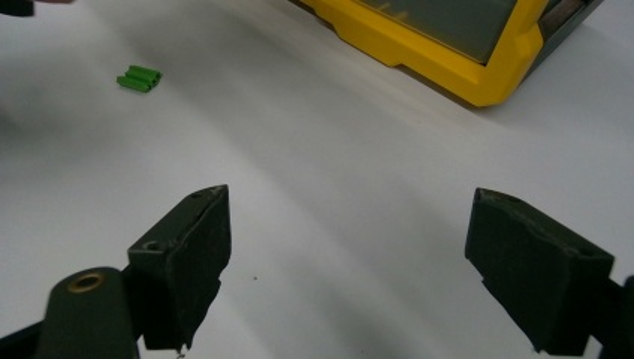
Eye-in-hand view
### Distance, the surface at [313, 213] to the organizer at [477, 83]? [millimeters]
121 millimetres

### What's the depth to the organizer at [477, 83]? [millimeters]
188 millimetres

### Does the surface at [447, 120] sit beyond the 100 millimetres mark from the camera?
yes

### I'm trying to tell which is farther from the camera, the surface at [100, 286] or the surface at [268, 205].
the surface at [268, 205]

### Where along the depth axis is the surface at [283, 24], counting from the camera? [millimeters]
261 millimetres

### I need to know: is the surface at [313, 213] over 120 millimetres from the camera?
yes

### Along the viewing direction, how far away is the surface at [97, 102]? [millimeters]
227 millimetres

